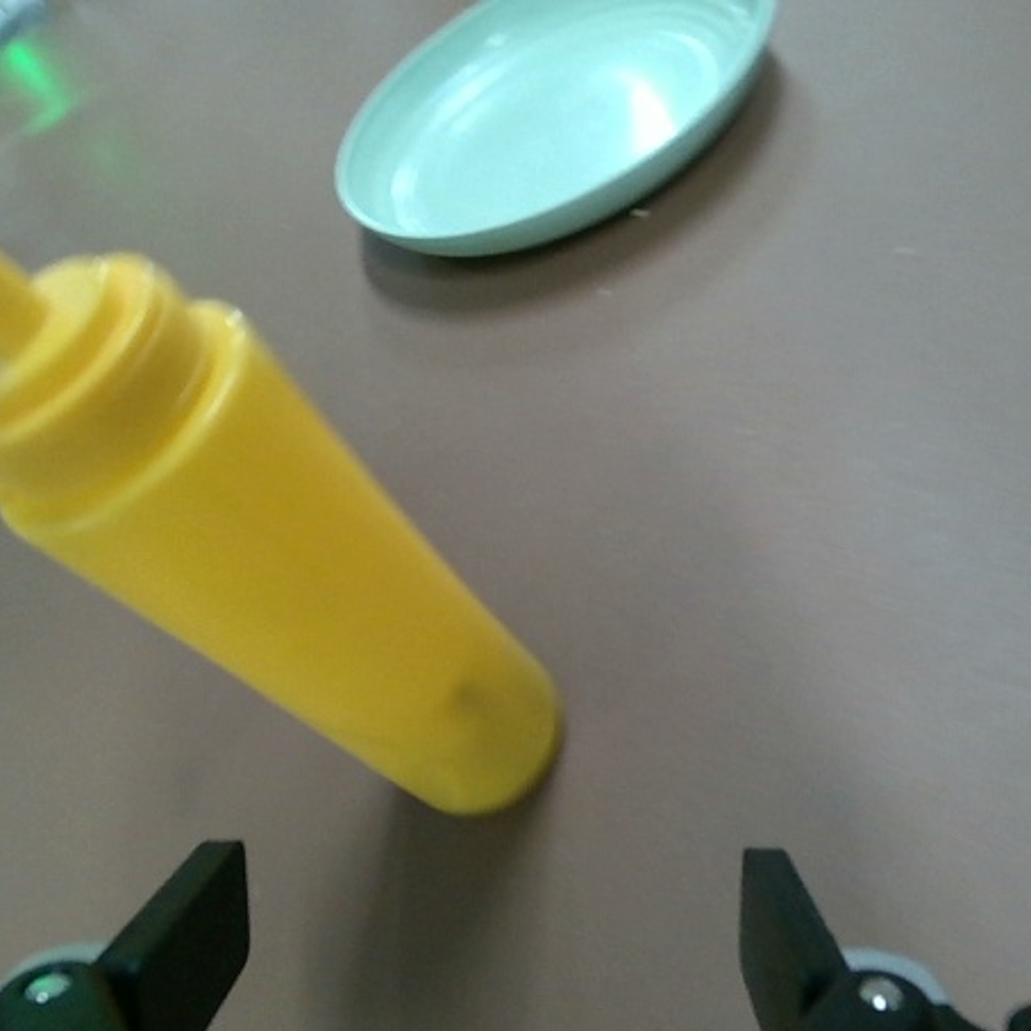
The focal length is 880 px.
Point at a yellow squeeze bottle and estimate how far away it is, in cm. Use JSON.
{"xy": [141, 437], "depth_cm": 12.5}
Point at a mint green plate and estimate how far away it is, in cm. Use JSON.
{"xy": [537, 114], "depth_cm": 39.4}
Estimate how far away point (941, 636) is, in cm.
20.5
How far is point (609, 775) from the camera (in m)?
0.218
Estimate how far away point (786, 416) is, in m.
0.257
